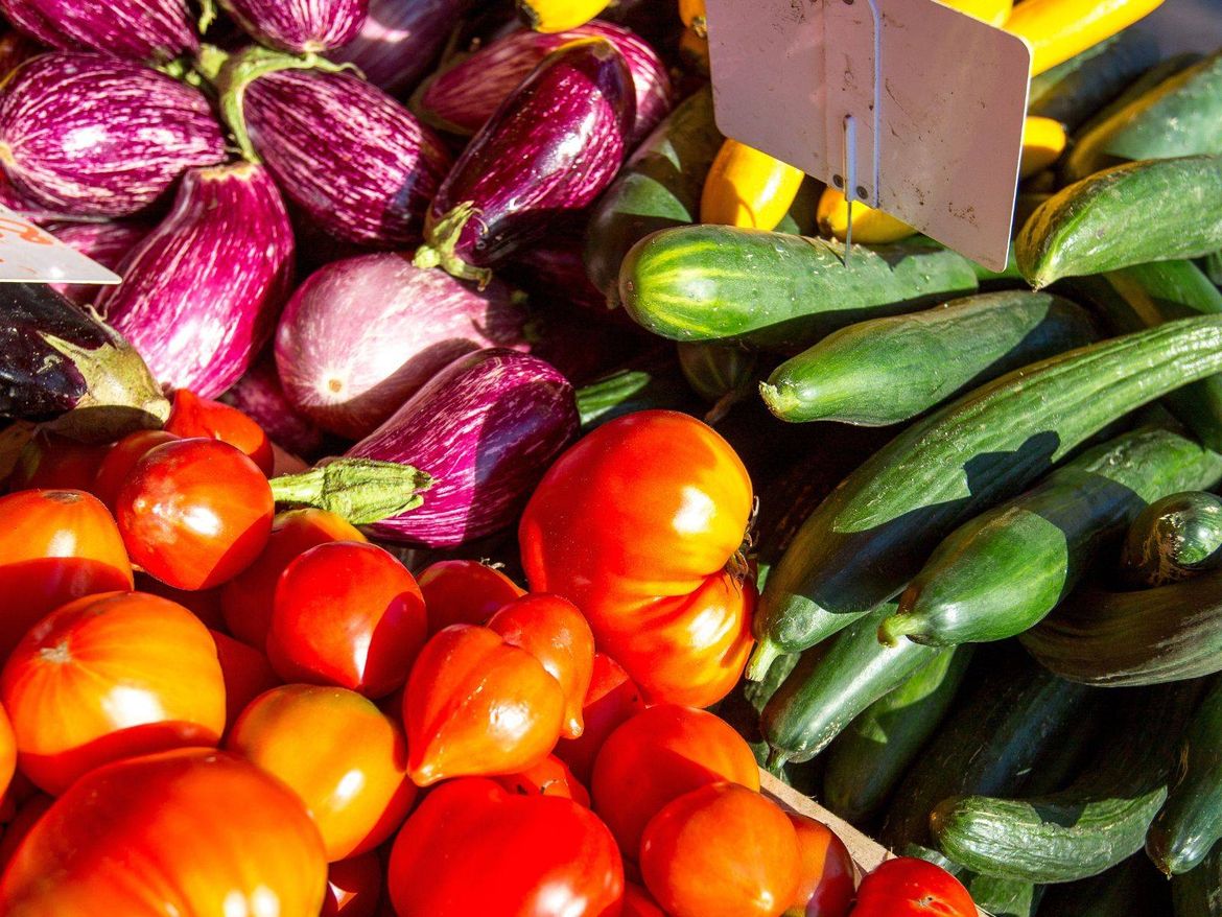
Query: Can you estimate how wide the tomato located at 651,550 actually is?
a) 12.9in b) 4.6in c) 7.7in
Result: b
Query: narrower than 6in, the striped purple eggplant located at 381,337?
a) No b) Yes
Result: b
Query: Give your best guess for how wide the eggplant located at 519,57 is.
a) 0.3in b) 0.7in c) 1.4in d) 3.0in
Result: d
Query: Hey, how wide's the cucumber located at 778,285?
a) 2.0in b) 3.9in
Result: a
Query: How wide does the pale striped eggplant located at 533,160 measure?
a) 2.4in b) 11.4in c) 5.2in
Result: a
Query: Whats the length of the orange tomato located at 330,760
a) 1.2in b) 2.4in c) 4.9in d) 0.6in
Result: b
